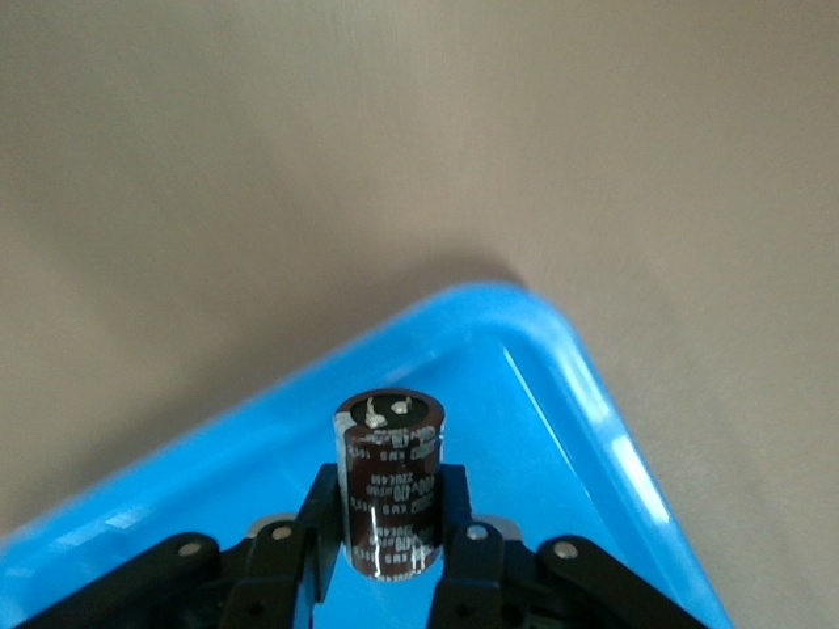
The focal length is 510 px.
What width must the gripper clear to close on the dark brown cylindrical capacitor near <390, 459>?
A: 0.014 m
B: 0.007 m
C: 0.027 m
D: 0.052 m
C

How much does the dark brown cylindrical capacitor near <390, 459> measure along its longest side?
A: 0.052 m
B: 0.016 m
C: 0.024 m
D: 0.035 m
A

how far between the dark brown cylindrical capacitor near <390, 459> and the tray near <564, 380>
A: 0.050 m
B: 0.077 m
B

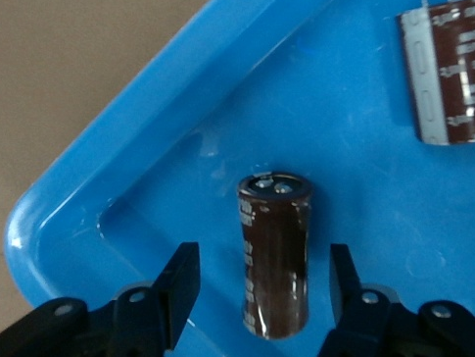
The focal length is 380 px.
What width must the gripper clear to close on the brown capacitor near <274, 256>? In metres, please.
0.024 m.

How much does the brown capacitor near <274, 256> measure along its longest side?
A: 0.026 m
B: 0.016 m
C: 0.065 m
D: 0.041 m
C

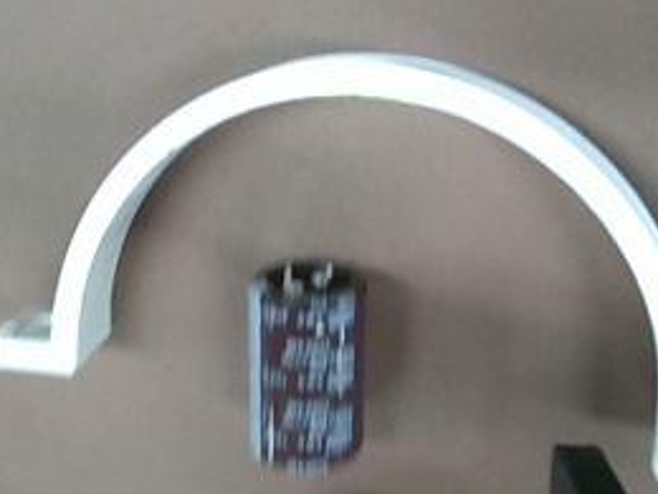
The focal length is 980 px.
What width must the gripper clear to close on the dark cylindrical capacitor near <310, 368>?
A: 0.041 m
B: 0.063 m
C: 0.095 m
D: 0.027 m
D

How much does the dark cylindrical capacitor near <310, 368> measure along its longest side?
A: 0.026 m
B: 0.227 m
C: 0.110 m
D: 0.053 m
D

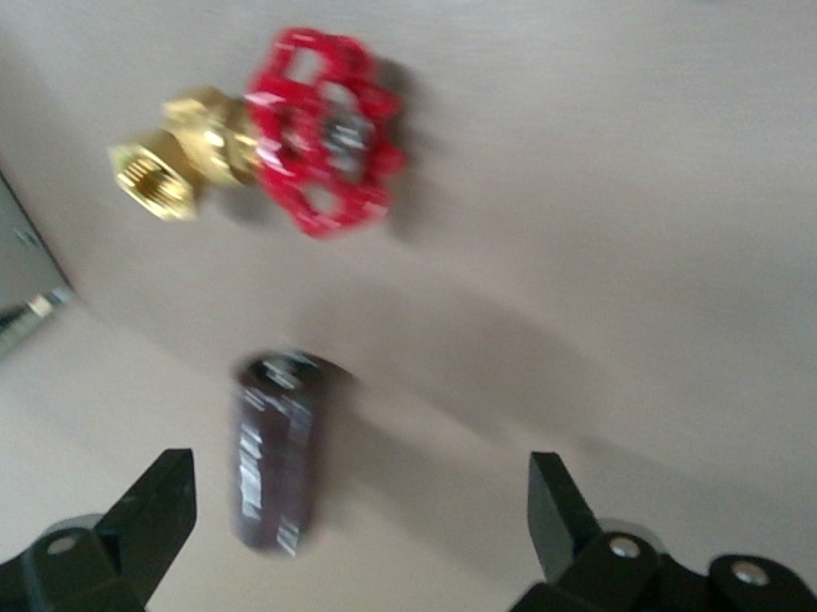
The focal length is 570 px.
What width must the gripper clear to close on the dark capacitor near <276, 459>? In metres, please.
0.026 m.

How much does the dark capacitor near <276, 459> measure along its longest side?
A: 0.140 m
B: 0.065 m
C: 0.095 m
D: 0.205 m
B

